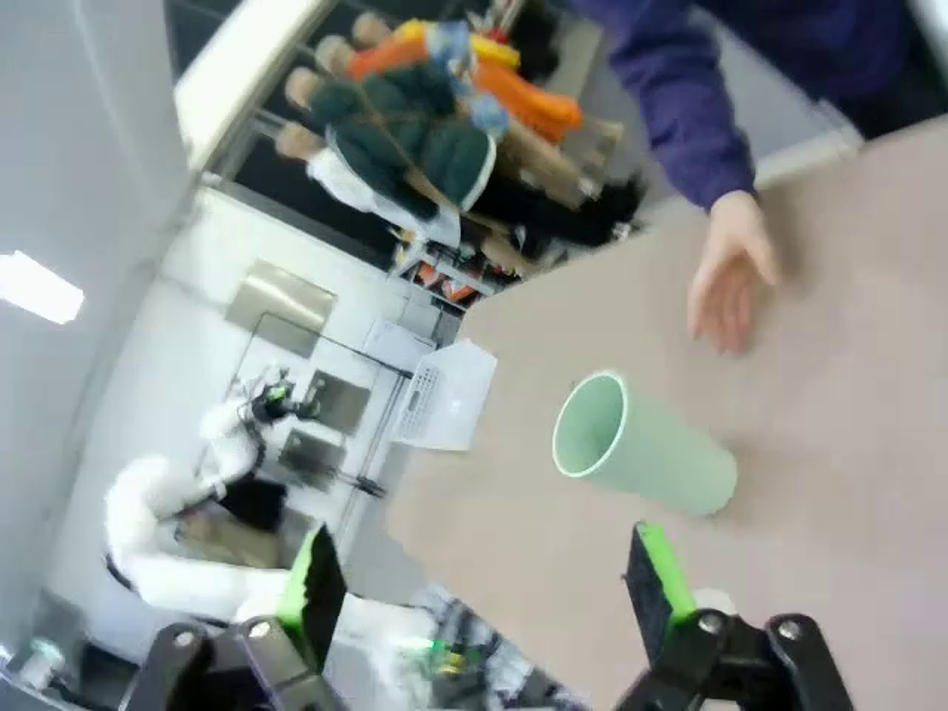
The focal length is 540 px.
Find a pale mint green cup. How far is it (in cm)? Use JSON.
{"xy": [633, 443], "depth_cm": 37.3}
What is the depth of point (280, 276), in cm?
410.1
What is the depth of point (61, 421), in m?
2.932
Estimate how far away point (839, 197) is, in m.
0.427
